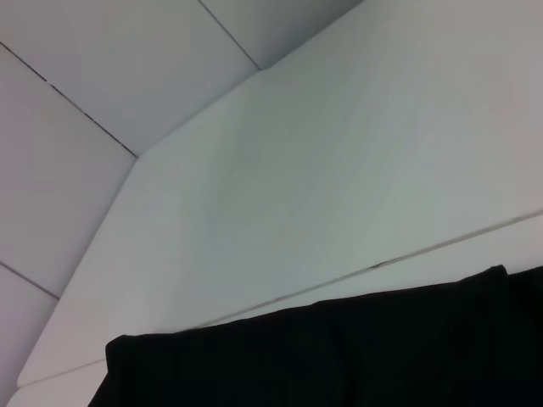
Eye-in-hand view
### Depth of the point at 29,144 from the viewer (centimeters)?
Approximately 100.5 centimeters.

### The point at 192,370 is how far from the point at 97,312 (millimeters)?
The distance is about 337 millimeters.

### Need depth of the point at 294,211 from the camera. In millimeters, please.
About 581 millimeters from the camera.

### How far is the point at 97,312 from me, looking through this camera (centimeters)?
Roughly 79.4 centimeters from the viewpoint.

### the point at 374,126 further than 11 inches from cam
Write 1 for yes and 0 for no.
1

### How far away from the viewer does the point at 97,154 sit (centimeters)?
About 111.5 centimeters.

